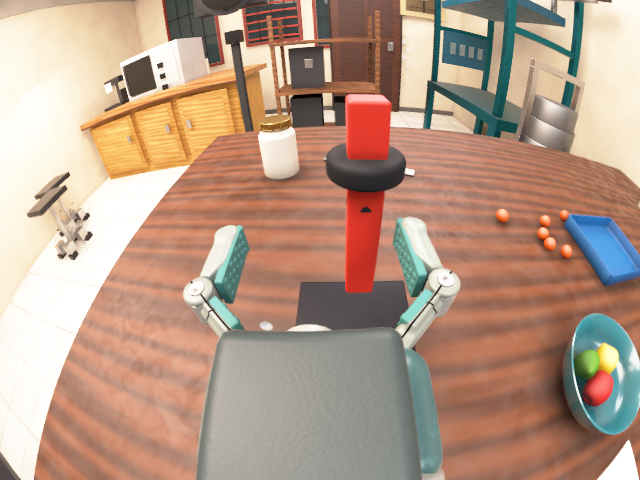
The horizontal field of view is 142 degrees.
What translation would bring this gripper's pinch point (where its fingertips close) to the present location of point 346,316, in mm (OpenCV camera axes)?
(23, 69, 94)

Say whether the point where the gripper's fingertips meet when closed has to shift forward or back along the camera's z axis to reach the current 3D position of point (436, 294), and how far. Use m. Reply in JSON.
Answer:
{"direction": "back", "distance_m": 0.038}

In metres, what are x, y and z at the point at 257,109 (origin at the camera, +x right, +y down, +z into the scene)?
(-0.734, -1.532, 2.707)

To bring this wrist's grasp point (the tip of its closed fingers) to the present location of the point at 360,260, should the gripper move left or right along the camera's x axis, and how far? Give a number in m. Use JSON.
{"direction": "right", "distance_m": 0.023}

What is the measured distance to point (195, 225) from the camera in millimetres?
455

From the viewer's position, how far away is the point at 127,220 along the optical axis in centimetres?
190.8

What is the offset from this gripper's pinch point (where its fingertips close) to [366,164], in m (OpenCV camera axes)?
(0.019, -0.028, -0.017)

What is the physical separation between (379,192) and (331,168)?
26mm

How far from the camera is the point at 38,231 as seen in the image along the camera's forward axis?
5.333 feet

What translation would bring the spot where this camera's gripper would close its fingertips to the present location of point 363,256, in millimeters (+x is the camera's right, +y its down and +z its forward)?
(25, 13, 25)

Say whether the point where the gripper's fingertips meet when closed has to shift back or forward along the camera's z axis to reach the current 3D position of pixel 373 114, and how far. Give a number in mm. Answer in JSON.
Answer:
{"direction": "back", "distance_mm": 27}

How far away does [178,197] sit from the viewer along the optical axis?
0.54m

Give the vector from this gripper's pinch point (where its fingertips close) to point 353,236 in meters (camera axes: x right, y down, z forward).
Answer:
(0.018, 0.002, 0.015)

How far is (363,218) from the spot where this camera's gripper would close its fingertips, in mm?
24

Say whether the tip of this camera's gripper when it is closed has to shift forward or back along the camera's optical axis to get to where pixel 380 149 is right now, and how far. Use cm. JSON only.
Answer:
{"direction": "back", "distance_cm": 1.7}

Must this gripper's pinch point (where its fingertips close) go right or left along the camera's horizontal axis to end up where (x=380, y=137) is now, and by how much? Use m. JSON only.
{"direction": "right", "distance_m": 0.025}

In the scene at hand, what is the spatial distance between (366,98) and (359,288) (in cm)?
11.4

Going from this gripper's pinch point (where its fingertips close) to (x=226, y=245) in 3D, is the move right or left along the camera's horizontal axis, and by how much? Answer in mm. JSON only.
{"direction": "left", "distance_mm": 40}

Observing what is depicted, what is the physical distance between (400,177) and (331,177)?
0.03m

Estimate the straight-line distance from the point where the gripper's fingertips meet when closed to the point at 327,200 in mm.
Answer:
372
